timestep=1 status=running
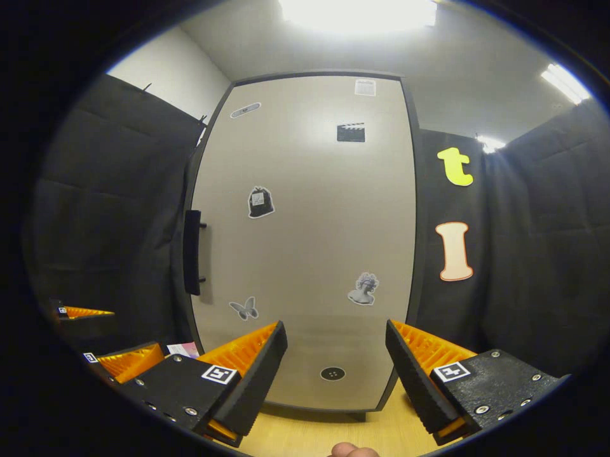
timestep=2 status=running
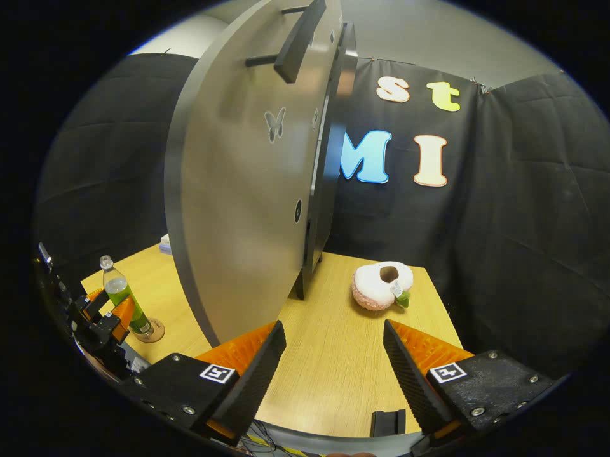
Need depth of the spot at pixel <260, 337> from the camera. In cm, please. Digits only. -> 11.7
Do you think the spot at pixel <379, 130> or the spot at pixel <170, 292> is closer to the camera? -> spot at pixel <170, 292>
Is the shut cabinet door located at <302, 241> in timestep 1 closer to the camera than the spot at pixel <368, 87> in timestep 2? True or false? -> True.
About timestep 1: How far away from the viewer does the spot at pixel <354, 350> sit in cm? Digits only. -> 26.1
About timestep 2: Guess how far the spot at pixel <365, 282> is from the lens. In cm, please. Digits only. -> 47.5
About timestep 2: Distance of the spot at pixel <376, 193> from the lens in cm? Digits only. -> 84.8
